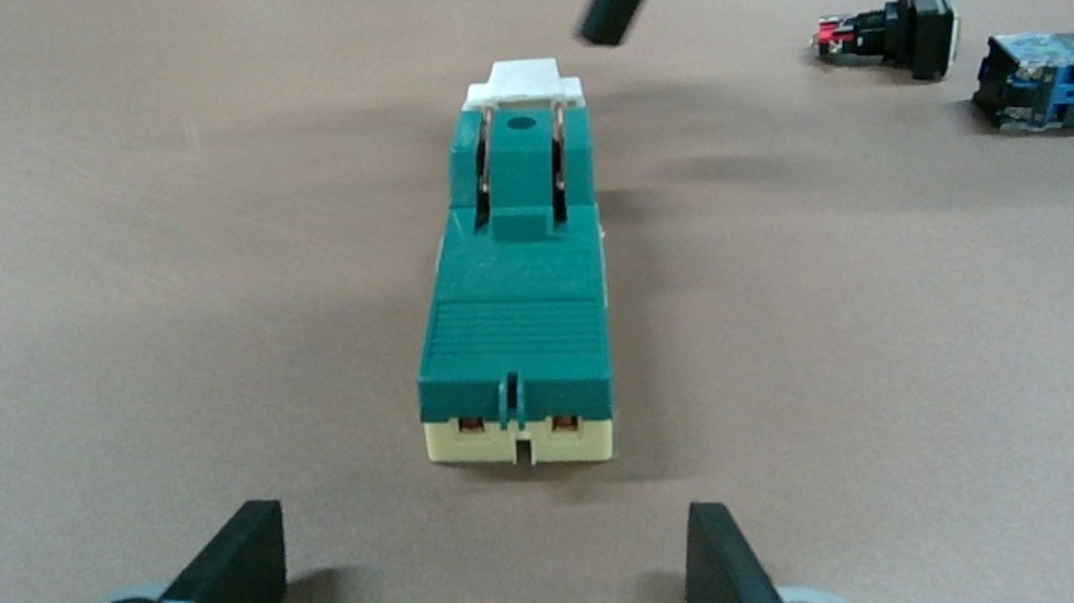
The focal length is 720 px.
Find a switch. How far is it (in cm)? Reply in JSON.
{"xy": [519, 295], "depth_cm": 17.5}
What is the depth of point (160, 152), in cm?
31.5
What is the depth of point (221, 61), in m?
0.405
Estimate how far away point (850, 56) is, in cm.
36.4
